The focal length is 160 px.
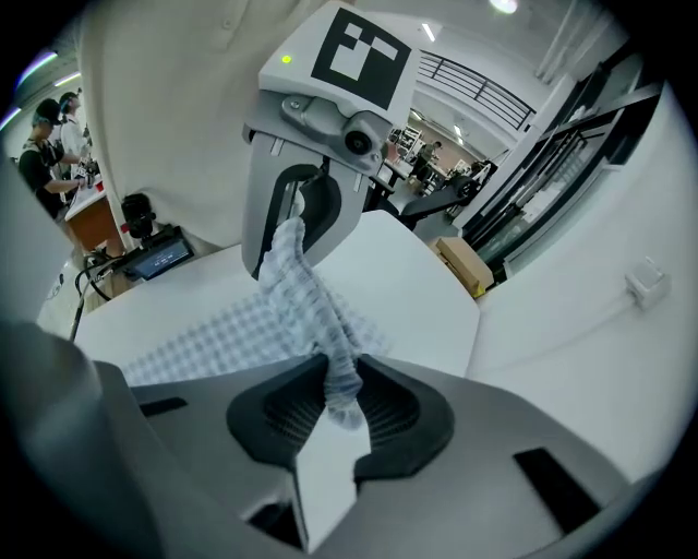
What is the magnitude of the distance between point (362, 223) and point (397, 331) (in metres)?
0.373

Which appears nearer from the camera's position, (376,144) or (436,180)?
(376,144)

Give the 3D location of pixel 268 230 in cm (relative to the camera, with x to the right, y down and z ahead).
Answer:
(-5.3, -3.0, 10.5)

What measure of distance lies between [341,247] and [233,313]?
30.4cm

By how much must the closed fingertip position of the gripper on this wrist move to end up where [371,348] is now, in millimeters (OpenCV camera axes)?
(58, 94, 204)

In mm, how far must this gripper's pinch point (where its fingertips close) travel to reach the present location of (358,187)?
126

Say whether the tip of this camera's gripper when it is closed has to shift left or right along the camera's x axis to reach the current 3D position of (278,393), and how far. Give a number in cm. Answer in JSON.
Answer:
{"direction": "left", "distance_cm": 2.2}

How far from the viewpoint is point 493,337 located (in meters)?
0.407

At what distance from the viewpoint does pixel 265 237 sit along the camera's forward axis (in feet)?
0.345

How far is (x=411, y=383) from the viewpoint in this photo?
0.066 m

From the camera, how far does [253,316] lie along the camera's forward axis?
25.7 cm

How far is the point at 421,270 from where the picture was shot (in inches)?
21.04

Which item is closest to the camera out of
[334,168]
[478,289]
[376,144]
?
[376,144]

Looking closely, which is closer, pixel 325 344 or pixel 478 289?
pixel 325 344

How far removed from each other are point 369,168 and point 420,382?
0.144 m

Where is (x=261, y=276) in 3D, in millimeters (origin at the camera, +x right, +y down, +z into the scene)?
(-62, 1, 114)

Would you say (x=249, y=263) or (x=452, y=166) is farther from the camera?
(x=452, y=166)

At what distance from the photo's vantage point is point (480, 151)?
2862 millimetres

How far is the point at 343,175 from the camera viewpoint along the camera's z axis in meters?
0.114

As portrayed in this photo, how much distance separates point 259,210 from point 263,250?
0.027 metres

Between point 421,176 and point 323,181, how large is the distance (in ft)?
14.610

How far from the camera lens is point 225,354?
8.06 inches

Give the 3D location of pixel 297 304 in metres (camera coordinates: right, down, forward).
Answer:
(-0.033, 0.020, 0.108)

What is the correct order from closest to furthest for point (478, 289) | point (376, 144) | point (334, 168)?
point (376, 144)
point (334, 168)
point (478, 289)

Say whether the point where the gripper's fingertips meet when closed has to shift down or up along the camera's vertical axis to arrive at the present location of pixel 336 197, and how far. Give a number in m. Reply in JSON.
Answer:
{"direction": "up", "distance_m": 0.115}

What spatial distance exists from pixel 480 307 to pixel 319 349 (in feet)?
2.444

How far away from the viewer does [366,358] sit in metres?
0.098
